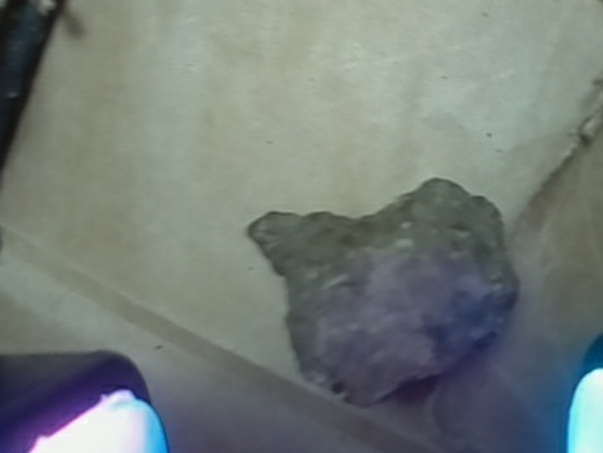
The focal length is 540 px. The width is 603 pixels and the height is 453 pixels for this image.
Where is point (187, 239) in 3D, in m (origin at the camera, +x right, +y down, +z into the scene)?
(-0.023, 0.003, 0.110)

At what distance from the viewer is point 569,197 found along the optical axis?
0.091m

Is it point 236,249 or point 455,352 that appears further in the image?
point 236,249

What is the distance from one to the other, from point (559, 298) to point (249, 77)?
0.071m

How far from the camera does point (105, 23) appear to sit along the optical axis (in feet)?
0.366

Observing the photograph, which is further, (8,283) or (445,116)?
(8,283)

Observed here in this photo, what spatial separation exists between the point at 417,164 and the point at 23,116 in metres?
0.085

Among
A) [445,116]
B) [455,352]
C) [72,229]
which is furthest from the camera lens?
[72,229]

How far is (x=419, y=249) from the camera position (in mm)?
70

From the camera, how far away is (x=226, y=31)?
105mm

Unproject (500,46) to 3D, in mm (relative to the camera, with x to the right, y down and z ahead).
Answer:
(36, -32, 93)

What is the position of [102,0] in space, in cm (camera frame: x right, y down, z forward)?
(-4.2, -4.7, 11.1)

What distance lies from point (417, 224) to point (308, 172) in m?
0.035

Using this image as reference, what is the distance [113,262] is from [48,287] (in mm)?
17

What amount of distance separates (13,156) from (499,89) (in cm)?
10.2

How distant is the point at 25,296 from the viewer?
12.0cm

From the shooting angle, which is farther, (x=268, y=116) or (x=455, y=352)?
(x=268, y=116)

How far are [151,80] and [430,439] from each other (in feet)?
0.289

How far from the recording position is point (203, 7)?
10.6 cm

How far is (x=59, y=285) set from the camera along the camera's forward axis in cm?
11.8

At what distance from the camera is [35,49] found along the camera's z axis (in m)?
0.113

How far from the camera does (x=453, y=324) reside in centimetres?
7.1

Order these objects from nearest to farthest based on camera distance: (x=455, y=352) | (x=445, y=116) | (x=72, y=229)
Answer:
1. (x=455, y=352)
2. (x=445, y=116)
3. (x=72, y=229)
